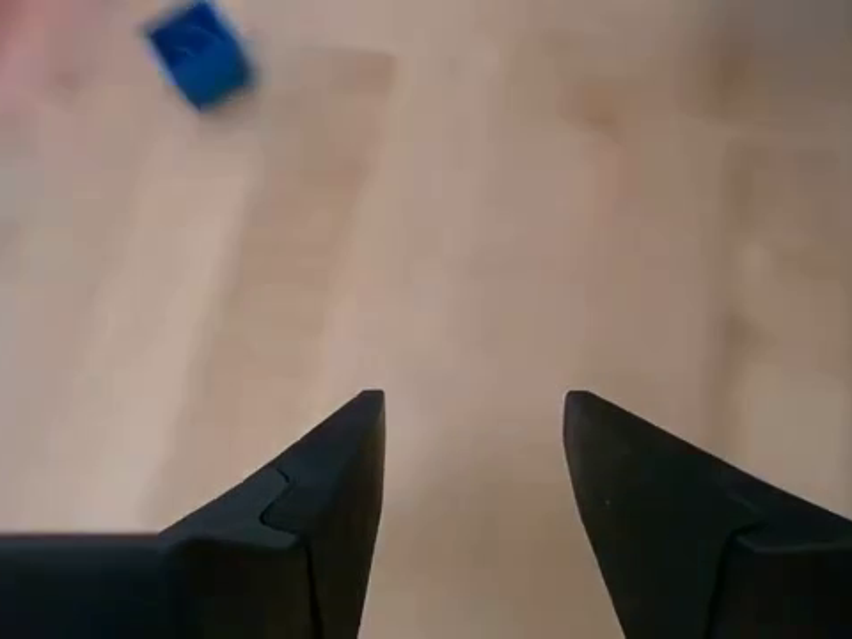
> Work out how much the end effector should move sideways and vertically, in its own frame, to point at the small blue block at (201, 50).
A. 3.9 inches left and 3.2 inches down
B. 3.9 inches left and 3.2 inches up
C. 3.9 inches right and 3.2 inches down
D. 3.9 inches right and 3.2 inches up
B.
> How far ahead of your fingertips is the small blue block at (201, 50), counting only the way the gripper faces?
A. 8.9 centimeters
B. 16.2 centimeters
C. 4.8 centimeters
B.
